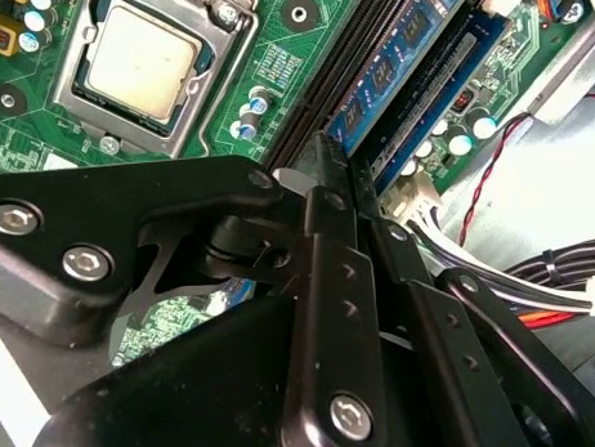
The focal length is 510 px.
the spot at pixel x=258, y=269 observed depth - 4.5in
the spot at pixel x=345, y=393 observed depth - 2.8in
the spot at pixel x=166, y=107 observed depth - 6.7in
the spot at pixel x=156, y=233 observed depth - 3.8in
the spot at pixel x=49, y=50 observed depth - 6.5in
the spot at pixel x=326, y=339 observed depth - 3.1in
